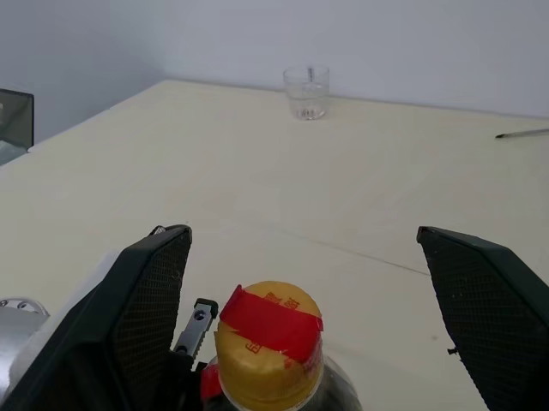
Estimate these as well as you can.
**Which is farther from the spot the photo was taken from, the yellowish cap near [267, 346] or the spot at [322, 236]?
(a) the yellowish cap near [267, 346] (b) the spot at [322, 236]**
b

